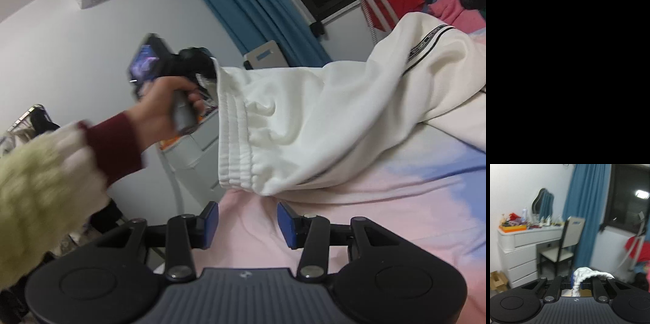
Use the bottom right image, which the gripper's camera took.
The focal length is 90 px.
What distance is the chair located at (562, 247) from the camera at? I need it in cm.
That's 104.7 centimetres.
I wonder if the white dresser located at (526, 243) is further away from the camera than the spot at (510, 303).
yes
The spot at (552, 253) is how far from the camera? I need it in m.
Looks like 1.330 metres.
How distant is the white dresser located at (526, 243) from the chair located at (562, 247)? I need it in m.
Close to 0.403 metres.
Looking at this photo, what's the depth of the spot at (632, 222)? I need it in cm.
About 122.8 centimetres from the camera.
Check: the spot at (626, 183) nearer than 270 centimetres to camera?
yes
